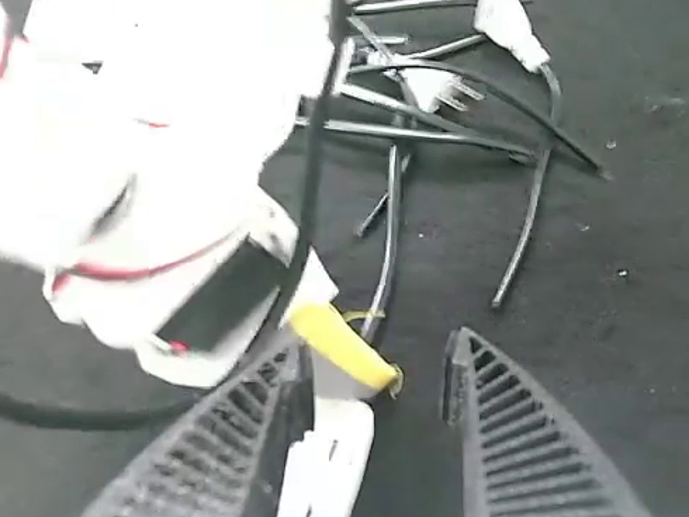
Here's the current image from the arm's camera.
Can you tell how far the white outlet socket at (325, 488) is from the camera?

19.8 cm

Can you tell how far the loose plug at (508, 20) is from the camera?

28.8 cm

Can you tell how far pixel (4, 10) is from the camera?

33.4 cm

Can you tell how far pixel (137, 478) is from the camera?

9.1 cm

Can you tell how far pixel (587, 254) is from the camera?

23.5 cm

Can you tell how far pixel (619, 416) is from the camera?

20.2 cm

